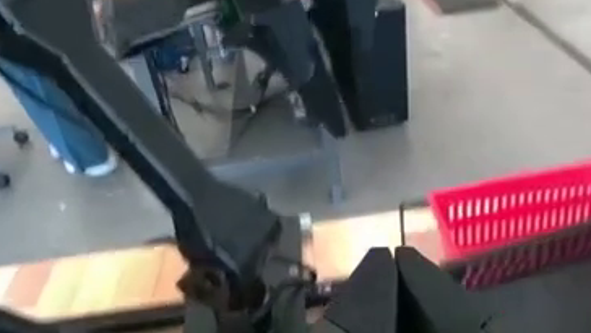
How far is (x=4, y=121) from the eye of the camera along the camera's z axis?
263.2 centimetres

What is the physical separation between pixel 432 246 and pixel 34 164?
2.239 m

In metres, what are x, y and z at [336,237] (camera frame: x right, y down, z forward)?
(0.052, 0.087, 0.641)

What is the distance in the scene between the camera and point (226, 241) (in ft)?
1.429

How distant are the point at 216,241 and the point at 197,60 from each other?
7.634 ft

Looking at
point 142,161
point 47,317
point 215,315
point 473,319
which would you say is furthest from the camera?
point 47,317

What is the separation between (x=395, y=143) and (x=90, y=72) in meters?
1.745

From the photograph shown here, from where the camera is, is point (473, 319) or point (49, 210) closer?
point (473, 319)

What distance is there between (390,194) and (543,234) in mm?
1532

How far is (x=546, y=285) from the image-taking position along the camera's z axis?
28.8cm

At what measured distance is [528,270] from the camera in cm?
28.4

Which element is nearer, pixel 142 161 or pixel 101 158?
pixel 142 161

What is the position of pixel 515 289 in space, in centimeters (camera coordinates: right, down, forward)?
(12.6, 7.0, 28.8)

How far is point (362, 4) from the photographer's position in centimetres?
26.7

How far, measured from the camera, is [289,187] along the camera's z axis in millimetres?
1844

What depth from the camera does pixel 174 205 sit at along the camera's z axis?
1.378 ft

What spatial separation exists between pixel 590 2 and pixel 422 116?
5.370ft

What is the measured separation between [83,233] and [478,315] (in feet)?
6.459

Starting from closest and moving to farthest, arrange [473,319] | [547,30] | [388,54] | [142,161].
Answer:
[473,319], [142,161], [388,54], [547,30]

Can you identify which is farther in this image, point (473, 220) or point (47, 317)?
point (47, 317)

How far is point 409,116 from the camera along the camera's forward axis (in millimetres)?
2177

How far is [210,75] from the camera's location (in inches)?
96.68

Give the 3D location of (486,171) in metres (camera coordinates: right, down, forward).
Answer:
(0.676, 0.017, 1.812)
